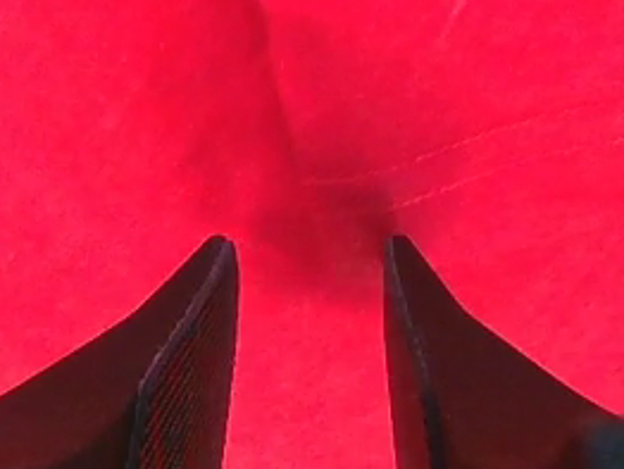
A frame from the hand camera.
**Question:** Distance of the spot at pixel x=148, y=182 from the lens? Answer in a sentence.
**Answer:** From the viewpoint of this photo, the spot at pixel x=148, y=182 is 161 millimetres away.

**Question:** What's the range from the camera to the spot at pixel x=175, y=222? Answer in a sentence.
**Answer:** The z-distance from the camera to the spot at pixel x=175, y=222 is 166 millimetres.

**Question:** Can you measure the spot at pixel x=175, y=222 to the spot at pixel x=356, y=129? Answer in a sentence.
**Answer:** The spot at pixel x=356, y=129 lies at a distance from the spot at pixel x=175, y=222 of about 37 millimetres.

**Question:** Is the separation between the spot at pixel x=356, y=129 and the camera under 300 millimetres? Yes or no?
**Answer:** Yes.

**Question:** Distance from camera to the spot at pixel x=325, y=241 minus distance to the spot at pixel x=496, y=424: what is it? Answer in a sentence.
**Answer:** The range offset of the spot at pixel x=325, y=241 beyond the spot at pixel x=496, y=424 is 90 millimetres.

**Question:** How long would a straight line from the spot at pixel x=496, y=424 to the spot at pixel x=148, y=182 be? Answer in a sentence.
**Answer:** The Euclidean distance from the spot at pixel x=496, y=424 to the spot at pixel x=148, y=182 measures 96 millimetres.

